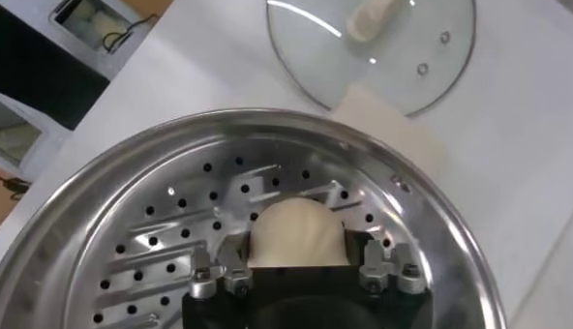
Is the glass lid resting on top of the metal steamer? No, it is not.
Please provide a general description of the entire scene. A black gripper with metal fittings is positioned over a perforated stainless steel steamer, with a rounded, cream-white bun between its jaws. A transparent lid with a light-coloured knob lies on the white surface beyond the steamer. Part of some white and black equipment is visible in the upper left corner.
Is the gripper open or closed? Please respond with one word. Open
Give an estimate of the distance between point (231,180) and point (488,140). Report lengths in centimeters. Don't use digits. thirty-six centimetres
From the camera, how far is the desk at (539,180) (centimeters)? Don't use digits. forty-three centimetres
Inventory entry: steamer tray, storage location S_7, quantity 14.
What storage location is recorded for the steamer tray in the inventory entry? The recorded storage location is S_7.
How far apart, point to point, are the desk at (539,180) and point (399,287) (centimeters)? Don't use digits. forty centimetres
